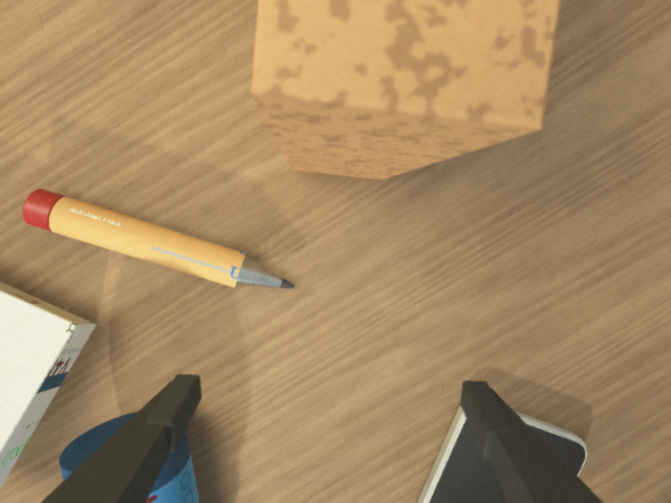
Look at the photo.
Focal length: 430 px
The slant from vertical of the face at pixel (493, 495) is 90°.
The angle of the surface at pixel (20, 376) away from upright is 72°.
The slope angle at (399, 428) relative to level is 0°.
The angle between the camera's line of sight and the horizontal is 83°.
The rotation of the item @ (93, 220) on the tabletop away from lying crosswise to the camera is 18°.
